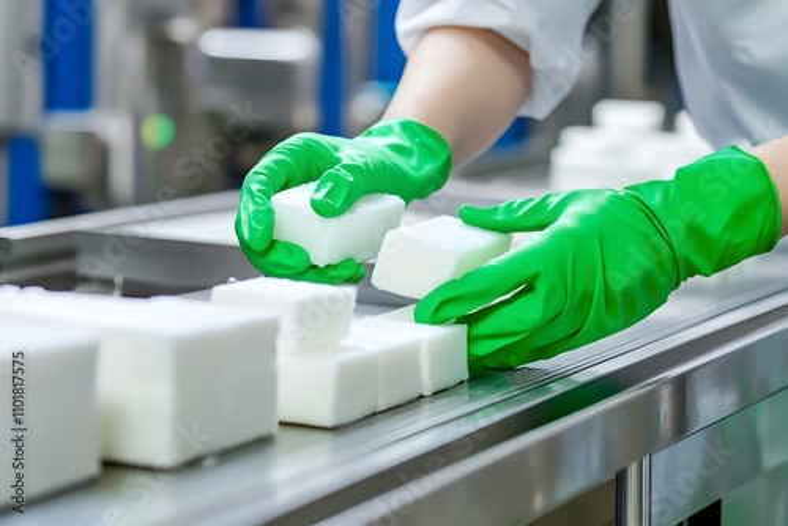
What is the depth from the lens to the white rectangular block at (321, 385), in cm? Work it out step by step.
Edges: (277, 385), (377, 385)
Actual size across the view ≈ 4.5 cm
Size in the image = 377 - 277 = 100 px
Focal length ≈ 2120 px
Depth = focal length × actual size / size in the image = 2120 × 4.5 / 100 = 95.4 cm
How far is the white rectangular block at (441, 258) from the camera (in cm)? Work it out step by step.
Edges: (371, 280), (511, 235)
Actual size across the view ≈ 7.3 cm
Size in the image = √((511 - 371)² + (280 - 235)²) = 147 px
Depth = focal length × actual size / size in the image = 2120 × 7.3 / 147 = 105.3 cm
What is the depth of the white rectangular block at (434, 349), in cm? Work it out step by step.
Edges: (358, 321), (467, 378)
Actual size across the view ≈ 5.9 cm
Size in the image = √((467 - 358)² + (378 - 321)²) = 123 px
Depth = focal length × actual size / size in the image = 2120 × 5.9 / 123 = 101.7 cm
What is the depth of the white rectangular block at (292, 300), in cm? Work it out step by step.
Edges: (211, 300), (353, 315)
Actual size across the view ≈ 6.5 cm
Size in the image = √((353 - 211)² + (315 - 300)²) = 143 px
Depth = focal length × actual size / size in the image = 2120 × 6.5 / 143 = 96.4 cm
